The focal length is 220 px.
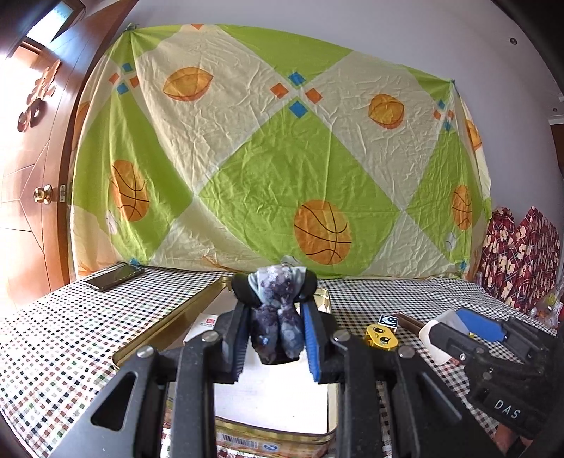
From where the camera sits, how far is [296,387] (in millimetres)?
188

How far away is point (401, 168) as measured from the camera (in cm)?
50.9

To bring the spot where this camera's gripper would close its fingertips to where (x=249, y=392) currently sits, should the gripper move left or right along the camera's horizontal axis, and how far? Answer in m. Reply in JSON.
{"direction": "left", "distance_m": 0.026}

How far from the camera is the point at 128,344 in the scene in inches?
6.17

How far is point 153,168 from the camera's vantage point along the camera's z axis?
460mm

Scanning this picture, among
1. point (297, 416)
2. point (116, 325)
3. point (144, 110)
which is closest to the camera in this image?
point (297, 416)

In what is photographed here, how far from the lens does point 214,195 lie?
0.486 m

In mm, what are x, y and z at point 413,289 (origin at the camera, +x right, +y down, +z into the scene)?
(378, 134, 494)

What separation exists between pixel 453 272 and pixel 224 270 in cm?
76.5

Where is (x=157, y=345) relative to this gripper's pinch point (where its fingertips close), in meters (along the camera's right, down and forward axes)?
(-0.136, 0.085, 0.070)

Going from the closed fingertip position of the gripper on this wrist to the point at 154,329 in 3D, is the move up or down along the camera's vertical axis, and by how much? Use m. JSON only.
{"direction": "down", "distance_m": 0.065}

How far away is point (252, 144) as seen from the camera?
46.6 cm

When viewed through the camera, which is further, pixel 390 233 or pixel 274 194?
pixel 390 233

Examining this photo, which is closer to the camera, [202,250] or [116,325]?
[116,325]

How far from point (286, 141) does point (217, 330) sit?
47.9cm

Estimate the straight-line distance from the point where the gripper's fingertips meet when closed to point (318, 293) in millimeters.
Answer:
249

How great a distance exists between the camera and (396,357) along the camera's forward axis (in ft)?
0.200

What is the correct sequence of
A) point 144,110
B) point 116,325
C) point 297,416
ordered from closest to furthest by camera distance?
point 297,416, point 116,325, point 144,110

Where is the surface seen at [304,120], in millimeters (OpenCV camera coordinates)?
(69, -295, 468)

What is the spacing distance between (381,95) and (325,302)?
592 mm

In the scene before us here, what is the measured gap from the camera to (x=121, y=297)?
0.325 metres

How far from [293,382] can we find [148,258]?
0.465 metres

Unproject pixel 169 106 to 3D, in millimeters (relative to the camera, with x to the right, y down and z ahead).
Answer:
(-274, -345, 423)

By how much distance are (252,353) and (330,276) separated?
362 mm

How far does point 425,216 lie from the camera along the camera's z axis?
1.756 feet

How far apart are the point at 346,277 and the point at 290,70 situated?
586 mm
